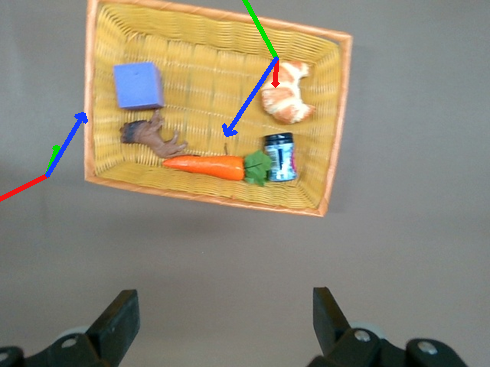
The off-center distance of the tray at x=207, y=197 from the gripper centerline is 51 mm to the left.
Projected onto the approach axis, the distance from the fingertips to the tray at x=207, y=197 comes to 322 mm.
